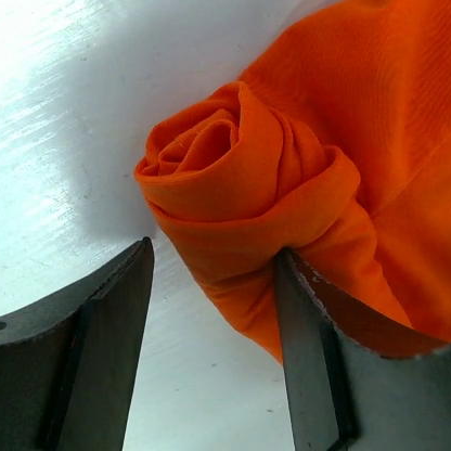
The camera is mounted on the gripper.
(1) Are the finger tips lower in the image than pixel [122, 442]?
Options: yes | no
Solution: no
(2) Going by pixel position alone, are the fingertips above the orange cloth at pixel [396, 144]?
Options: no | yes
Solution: no
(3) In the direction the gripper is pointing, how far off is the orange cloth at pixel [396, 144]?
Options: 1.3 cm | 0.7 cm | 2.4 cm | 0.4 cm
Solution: 2.4 cm
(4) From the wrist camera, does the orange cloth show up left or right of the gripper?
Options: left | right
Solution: right
